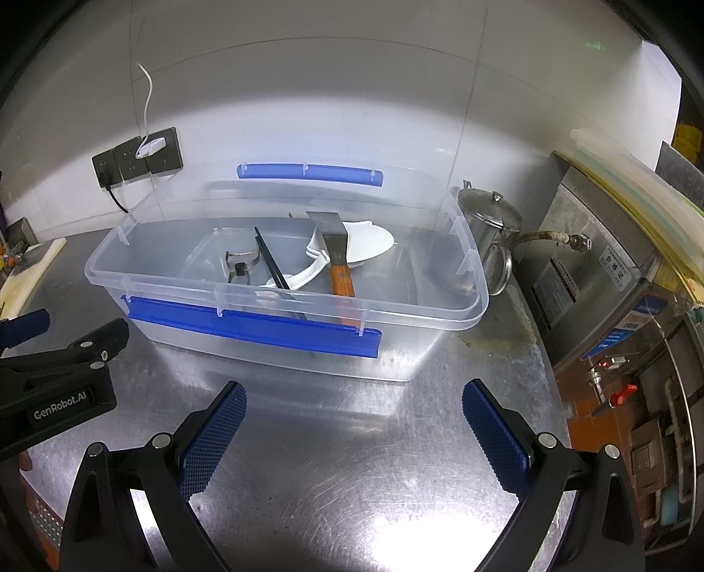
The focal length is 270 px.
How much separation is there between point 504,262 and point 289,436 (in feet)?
0.911

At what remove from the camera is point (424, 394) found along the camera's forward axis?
0.247 metres

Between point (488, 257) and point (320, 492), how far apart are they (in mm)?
283

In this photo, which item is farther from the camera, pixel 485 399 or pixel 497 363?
pixel 497 363

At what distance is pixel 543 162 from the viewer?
293mm

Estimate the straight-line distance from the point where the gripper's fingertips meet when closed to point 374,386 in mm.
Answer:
132

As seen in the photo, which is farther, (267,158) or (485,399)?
(267,158)

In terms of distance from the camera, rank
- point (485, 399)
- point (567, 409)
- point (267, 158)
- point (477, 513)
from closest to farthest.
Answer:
point (485, 399), point (477, 513), point (567, 409), point (267, 158)

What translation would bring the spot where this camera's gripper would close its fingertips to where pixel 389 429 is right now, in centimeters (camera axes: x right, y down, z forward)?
(3.4, 8.1, 9.2)

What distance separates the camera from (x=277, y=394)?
23.7 centimetres

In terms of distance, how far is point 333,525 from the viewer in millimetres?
161

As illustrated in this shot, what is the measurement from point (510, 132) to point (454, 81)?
11.0 cm

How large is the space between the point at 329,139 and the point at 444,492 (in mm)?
428

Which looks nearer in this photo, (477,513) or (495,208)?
(477,513)

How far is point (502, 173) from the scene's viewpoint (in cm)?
32.4

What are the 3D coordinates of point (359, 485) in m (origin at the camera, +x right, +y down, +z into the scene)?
(0.008, 0.155, 0.186)

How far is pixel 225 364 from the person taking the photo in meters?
0.255

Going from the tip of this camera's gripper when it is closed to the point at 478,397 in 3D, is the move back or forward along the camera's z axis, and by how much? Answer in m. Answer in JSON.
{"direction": "back", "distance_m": 0.034}

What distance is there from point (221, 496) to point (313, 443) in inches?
3.99

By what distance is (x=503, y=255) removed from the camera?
0.259 m

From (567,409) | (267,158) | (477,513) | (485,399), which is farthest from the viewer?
(267,158)

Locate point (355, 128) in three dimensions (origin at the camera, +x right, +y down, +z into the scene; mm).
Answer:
(7, -230, 306)

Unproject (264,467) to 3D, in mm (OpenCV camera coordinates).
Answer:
(-74, 145, 190)

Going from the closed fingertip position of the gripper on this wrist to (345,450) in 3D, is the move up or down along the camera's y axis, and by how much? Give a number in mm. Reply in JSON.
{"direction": "down", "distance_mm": 94}

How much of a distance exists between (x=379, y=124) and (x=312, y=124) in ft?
0.295

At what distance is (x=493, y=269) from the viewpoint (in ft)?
0.851

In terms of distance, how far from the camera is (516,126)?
263 mm
